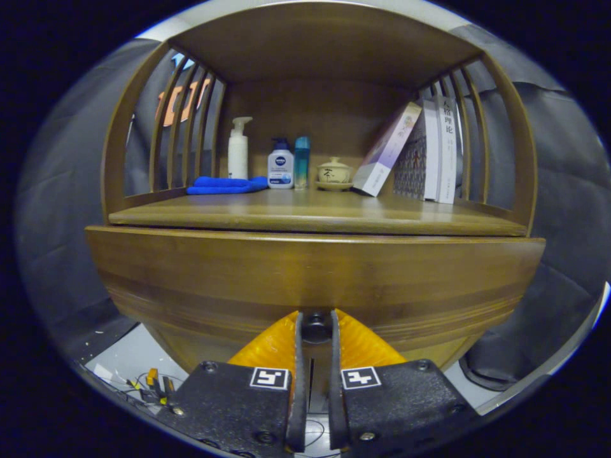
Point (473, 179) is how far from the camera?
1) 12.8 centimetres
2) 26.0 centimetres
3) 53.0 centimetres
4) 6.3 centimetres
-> 2)
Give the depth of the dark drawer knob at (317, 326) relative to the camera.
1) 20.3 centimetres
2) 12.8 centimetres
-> 2)
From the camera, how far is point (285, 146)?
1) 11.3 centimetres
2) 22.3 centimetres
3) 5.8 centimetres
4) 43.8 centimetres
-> 4)
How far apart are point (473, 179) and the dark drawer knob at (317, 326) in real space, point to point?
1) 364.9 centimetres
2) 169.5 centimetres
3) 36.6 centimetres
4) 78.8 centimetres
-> 3)
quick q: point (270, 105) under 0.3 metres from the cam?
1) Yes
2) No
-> 2)
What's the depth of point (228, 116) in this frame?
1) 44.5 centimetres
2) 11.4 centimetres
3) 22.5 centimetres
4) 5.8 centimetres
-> 1)
